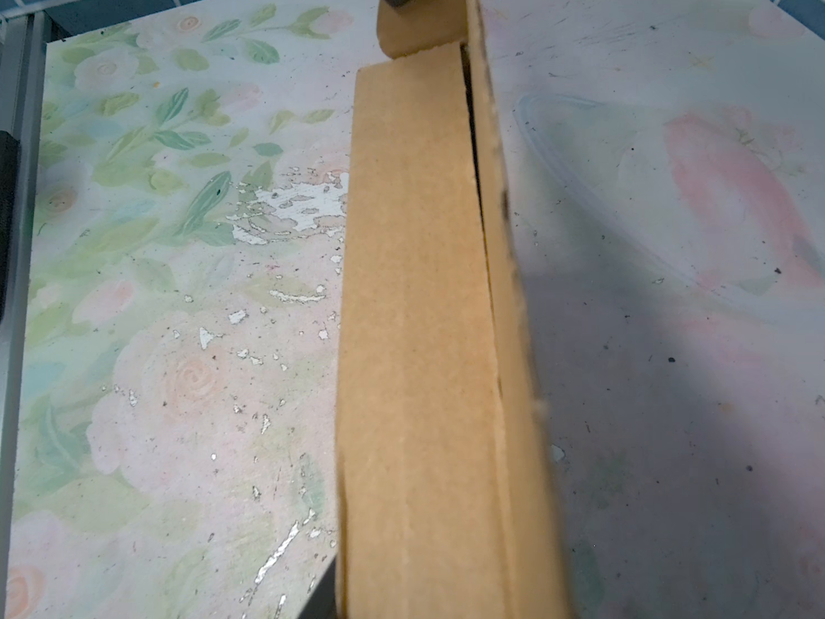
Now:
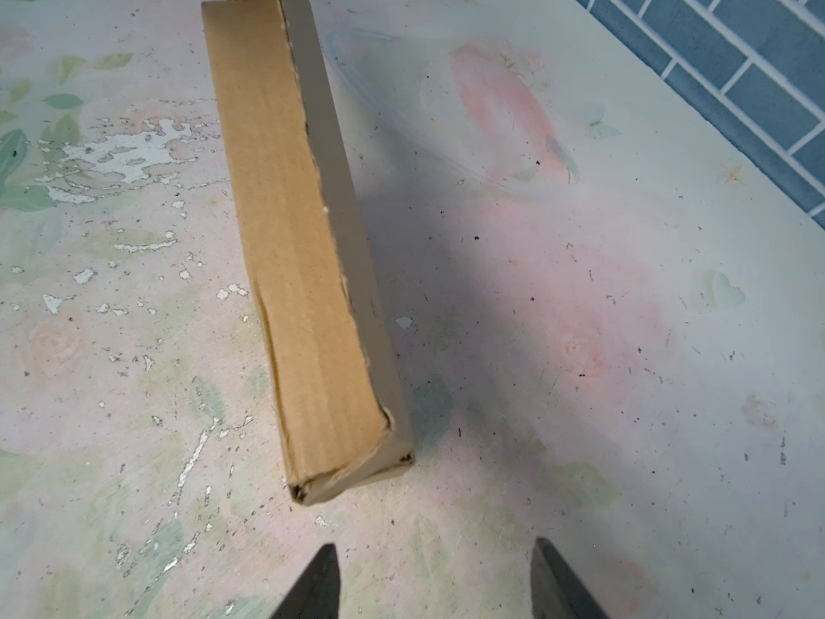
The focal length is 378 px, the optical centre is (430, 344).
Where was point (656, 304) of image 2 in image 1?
out of view
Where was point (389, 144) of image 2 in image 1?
[571, 221]
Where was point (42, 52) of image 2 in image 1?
[265, 107]
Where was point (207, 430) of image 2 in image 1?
[300, 523]
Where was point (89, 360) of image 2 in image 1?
[216, 405]
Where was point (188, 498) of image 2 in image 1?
[260, 602]
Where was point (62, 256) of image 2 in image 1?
[225, 293]
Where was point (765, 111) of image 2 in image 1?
out of view
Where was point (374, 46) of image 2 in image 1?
[571, 111]
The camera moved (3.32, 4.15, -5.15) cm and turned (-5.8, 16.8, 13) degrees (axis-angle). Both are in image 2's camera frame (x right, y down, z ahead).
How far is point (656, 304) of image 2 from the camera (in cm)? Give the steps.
In image 1: out of view, so can't triangulate
Depth by eye ~ 32.6 cm
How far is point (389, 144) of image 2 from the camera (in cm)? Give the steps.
In image 1: (571, 221)
Lens distortion: small, but non-square pixels can throw off triangulation
Depth by eye ~ 33.9 cm
